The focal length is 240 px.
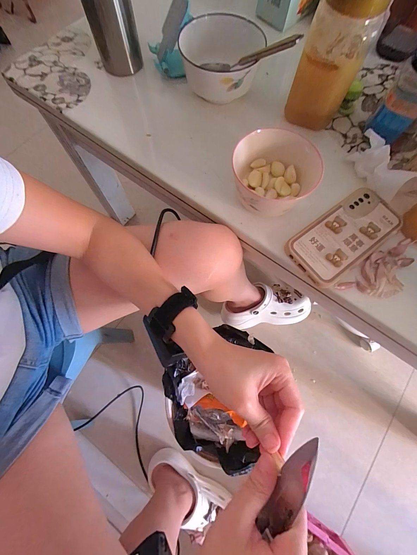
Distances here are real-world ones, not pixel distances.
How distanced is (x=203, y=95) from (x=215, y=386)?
0.435 metres

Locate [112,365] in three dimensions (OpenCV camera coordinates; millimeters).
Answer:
(-290, 266, 735)

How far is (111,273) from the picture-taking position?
0.293 meters

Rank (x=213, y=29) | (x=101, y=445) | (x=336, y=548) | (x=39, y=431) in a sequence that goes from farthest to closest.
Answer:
(x=101, y=445) → (x=336, y=548) → (x=213, y=29) → (x=39, y=431)

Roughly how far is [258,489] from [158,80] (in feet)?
1.934

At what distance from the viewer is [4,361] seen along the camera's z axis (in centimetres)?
29.3

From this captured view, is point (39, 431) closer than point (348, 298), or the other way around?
point (348, 298)

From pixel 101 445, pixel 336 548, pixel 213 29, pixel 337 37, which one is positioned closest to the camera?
pixel 337 37

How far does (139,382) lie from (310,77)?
2.572ft

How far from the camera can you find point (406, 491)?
0.643 m

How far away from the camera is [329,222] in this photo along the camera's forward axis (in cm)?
32.9

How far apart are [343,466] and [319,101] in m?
0.847

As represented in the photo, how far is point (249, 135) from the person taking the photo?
1.055 feet

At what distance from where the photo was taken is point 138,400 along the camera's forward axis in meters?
0.696

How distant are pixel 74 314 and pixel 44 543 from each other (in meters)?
0.260

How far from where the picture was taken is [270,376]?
0.740 feet

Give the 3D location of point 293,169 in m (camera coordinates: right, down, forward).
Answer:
(0.118, -0.151, 0.342)

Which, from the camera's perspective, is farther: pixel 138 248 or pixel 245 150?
pixel 245 150

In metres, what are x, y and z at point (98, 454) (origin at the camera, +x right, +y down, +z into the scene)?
(-0.304, 0.488, 0.673)

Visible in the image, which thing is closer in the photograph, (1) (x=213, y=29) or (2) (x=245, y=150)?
(2) (x=245, y=150)

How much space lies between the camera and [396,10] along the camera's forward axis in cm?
42.8

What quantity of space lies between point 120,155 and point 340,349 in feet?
2.546

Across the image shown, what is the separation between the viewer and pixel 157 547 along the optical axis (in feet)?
0.761
